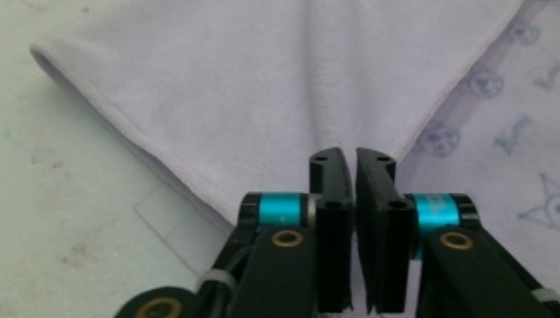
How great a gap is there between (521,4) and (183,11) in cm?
22.0

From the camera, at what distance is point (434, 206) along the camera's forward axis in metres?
0.080

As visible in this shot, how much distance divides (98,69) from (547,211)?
0.792 feet

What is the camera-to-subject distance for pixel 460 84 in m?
0.193

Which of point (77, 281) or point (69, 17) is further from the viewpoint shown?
point (69, 17)

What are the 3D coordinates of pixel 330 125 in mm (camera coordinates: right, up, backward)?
(24, 16, -176)

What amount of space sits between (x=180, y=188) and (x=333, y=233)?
0.372 ft

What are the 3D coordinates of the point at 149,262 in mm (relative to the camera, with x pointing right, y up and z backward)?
(-54, -43, -160)

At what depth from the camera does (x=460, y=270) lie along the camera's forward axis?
6.0 cm

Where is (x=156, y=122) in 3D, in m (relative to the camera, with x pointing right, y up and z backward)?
(-0.065, 0.019, -0.202)

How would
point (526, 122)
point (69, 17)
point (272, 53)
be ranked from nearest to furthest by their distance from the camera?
point (526, 122) < point (272, 53) < point (69, 17)

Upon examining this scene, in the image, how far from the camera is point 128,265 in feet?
0.527

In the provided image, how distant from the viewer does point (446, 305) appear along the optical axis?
0.197 feet

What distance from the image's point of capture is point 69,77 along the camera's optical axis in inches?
8.53

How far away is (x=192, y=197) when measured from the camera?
17.1 centimetres

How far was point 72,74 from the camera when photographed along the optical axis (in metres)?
0.218

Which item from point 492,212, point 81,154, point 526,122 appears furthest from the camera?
point 81,154

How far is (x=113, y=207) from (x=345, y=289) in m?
0.133

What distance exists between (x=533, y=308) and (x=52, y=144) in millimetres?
225

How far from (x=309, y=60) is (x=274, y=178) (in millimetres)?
75

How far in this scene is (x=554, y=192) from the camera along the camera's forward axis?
150mm

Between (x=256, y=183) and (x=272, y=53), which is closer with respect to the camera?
(x=256, y=183)

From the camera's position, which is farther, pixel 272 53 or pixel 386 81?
pixel 272 53
